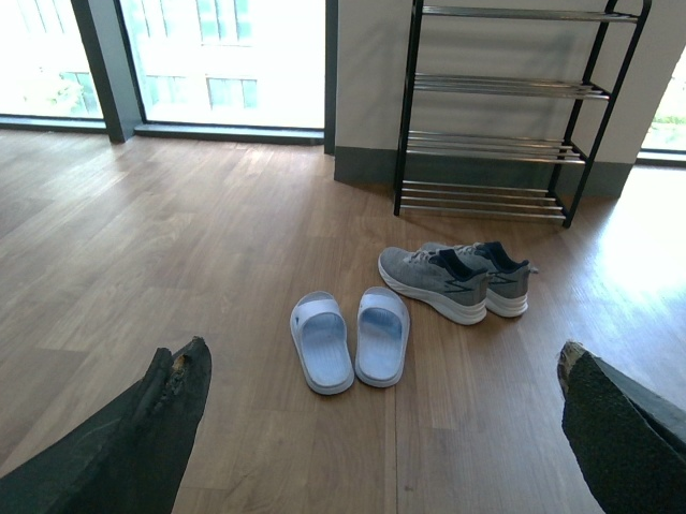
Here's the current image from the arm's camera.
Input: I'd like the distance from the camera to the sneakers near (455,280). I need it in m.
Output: 0.820m
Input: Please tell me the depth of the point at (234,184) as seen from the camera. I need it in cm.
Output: 139.8cm
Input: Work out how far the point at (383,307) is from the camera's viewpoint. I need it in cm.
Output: 76.1cm
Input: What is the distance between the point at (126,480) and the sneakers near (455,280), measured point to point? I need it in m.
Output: 0.793m
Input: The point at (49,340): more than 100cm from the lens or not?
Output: nope
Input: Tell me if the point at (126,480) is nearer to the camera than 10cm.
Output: yep
